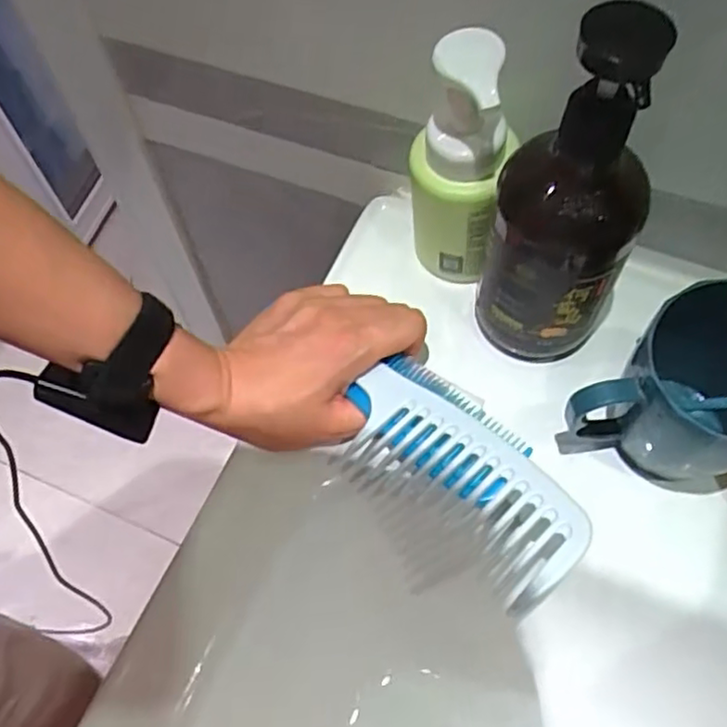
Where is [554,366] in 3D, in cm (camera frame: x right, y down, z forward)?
(12.3, 0.2, 43.9)

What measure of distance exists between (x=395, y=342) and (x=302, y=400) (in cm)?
6.3

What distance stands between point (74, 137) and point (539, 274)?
113.2cm

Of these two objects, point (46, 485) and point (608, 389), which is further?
point (46, 485)

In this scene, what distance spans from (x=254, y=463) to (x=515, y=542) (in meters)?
0.160

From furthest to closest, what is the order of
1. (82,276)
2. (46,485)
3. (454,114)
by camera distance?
(46,485) > (454,114) > (82,276)

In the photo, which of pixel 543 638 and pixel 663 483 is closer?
pixel 663 483

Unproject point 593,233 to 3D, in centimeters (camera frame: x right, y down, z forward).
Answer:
(11.1, -6.3, 32.8)

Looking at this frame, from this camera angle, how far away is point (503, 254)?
36.7 cm

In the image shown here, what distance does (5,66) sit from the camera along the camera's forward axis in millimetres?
1102

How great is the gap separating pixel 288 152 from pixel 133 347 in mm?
239

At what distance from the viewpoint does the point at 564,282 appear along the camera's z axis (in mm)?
352

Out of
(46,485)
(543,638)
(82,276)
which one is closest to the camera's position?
(82,276)

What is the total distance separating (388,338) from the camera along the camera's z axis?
390 millimetres

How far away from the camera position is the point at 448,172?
380mm

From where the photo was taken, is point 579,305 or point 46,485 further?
point 46,485

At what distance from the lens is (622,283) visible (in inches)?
17.20

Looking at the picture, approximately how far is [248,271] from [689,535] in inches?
19.01

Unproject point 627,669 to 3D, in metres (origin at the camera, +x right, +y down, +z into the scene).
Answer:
(0.167, 0.194, 0.430)

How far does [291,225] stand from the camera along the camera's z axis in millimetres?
614

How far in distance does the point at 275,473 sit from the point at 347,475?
4.4 cm

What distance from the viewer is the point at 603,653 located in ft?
1.427

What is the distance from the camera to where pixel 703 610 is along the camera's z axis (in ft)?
1.251
